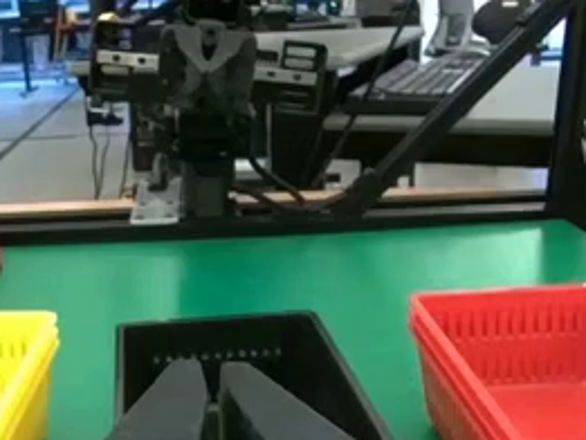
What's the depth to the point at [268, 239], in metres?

Around 0.723 metres

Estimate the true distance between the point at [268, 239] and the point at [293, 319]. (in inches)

Around 12.9 inches

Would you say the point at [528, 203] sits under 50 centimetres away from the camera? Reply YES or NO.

NO

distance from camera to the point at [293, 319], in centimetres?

Around 39.9 centimetres

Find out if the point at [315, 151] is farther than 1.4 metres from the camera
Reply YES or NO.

NO

